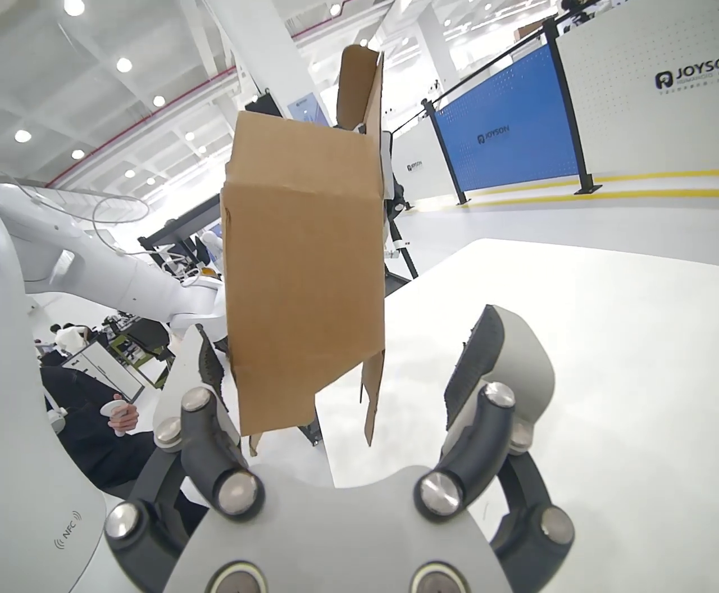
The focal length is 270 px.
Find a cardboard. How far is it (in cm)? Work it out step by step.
Pixel: (303, 209)
Edges: (223, 247), (383, 245)
Span in the image = √((383 - 223)² + (247 - 245)²) = 160 px
Actual span ≈ 7.4 cm
Depth = focal length × actual span / span in the image = 270 × 7.4 / 160 = 12.5 cm
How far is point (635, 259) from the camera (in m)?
0.402
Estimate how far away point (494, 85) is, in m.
1.992
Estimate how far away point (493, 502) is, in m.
0.256
